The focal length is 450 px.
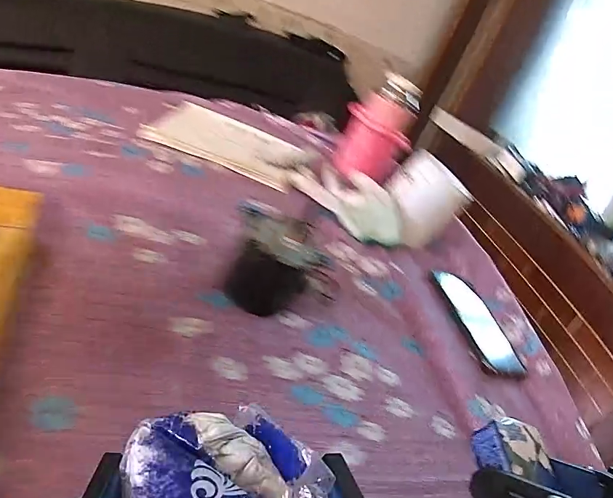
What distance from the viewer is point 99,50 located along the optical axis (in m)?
1.310

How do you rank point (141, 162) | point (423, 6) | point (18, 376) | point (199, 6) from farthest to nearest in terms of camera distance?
point (423, 6) → point (199, 6) → point (141, 162) → point (18, 376)

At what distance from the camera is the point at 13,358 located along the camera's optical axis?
0.201 m

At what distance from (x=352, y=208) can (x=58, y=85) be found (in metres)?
0.485

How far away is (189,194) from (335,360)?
0.227m

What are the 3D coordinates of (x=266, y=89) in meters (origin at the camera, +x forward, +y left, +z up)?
(1.600, 0.126, 0.600)

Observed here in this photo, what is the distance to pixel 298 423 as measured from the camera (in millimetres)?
261

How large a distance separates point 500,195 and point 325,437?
3.807 feet

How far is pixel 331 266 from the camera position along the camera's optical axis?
44.3cm

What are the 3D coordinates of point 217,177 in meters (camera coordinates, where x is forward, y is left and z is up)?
(0.504, 0.099, 0.083)

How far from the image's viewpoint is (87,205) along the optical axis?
1.146 feet

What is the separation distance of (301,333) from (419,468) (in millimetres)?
134

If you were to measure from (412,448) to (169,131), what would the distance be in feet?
1.559

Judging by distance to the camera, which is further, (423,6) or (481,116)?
(423,6)

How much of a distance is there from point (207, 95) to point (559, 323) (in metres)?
1.311

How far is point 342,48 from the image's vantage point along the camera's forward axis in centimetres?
181.8

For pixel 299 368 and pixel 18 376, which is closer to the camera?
pixel 18 376

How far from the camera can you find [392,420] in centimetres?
30.2

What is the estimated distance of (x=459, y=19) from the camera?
1582mm

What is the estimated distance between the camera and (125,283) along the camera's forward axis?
29.4cm

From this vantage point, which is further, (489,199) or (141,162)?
(489,199)

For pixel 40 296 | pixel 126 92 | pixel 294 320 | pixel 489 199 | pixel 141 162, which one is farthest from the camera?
pixel 489 199

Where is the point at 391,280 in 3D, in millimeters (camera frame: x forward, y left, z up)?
(468, -90, -31)
